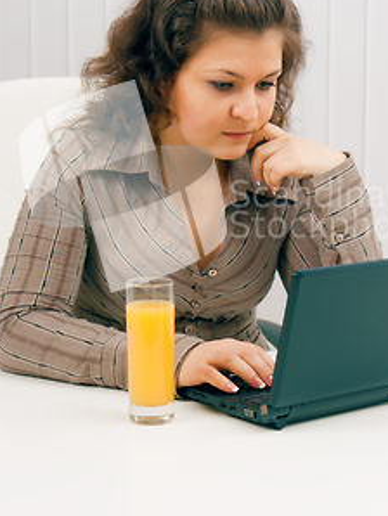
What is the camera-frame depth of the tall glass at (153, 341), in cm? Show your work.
Edges: (150, 278), (150, 424)
Physical size parallel to the image plane: about 16.4 cm
Size in pixels = 424 - 278 = 146 px
Focal length: about 770 px
Depth = focal length * physical size / size in pixels = 770 * 16.4 / 146 = 86.5 cm
